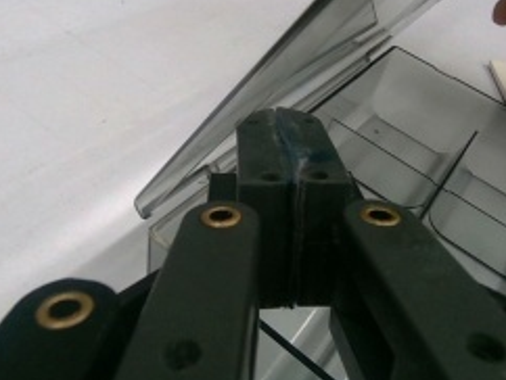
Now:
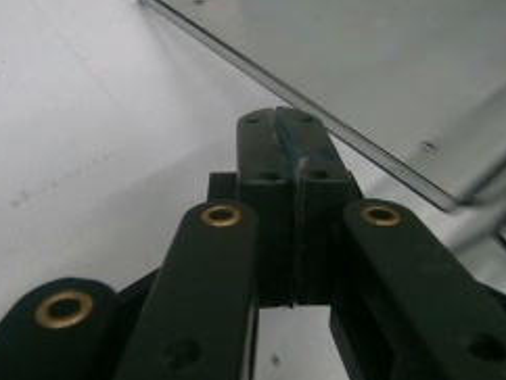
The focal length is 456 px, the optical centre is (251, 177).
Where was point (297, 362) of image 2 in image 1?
hidden
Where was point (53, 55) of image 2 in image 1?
out of view
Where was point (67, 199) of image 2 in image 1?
out of view
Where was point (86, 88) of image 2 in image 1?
out of view
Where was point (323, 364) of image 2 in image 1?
hidden
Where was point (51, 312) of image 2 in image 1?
on the gripper
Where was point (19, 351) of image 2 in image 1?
on the gripper
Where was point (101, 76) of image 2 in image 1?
out of view
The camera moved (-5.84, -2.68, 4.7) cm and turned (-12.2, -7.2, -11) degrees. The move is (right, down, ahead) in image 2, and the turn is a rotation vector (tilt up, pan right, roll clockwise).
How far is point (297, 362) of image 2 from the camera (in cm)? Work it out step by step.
Match in image 1: hidden, so can't triangulate
Estimated depth ≈ 11.1 cm
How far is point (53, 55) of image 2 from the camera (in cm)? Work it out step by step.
Match in image 1: out of view, so can't triangulate
Estimated depth ≈ 13.6 cm
